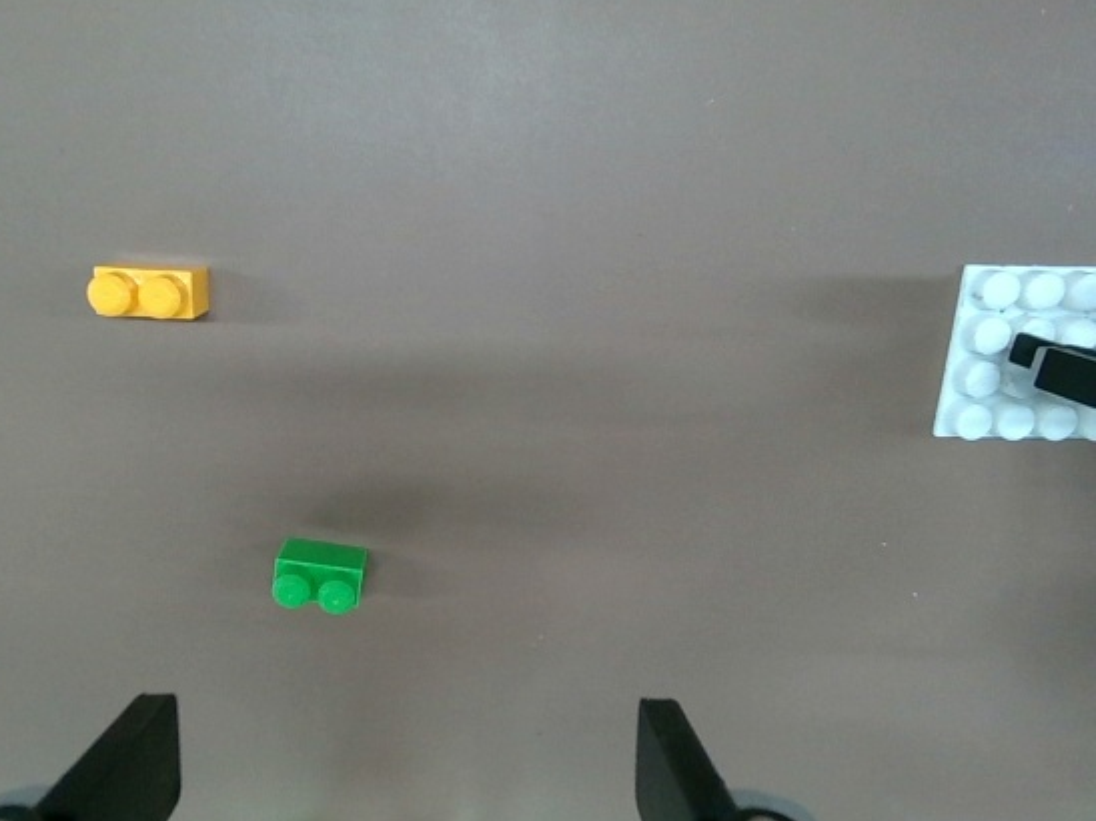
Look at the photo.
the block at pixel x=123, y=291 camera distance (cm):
48
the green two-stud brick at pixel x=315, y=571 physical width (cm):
4
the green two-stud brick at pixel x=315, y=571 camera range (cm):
55
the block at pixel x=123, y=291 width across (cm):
3
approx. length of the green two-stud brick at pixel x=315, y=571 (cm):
6
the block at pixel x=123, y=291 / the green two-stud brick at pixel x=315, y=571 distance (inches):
9
